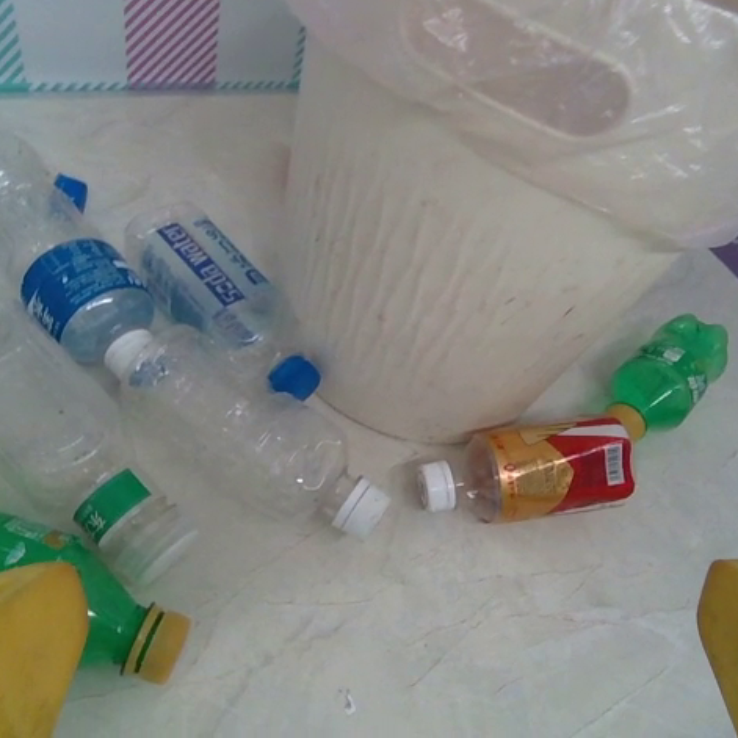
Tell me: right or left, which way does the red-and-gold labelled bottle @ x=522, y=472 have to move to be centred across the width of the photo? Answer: left
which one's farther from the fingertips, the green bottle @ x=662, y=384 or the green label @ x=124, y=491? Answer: green bottle
